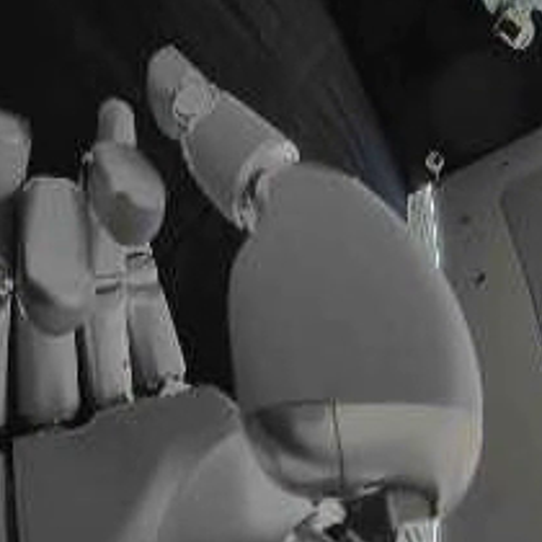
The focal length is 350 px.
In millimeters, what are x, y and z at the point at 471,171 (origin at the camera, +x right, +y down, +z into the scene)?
(2085, -714, 3299)

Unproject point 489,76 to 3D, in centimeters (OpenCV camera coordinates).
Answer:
(213.8, -132.7, 281.4)

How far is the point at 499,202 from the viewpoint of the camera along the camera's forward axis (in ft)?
9.682

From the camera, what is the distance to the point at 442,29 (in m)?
2.655

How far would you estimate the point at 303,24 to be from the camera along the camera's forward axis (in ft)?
6.610

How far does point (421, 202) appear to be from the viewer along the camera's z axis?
3591mm

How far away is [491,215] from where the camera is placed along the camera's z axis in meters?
2.967

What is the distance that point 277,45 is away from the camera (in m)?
1.732

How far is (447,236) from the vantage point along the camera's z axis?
3.216 meters

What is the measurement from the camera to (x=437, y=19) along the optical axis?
261.0cm

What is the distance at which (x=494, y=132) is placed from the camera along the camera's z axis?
3081mm

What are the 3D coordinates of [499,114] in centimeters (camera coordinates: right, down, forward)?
(231.2, -108.6, 298.4)
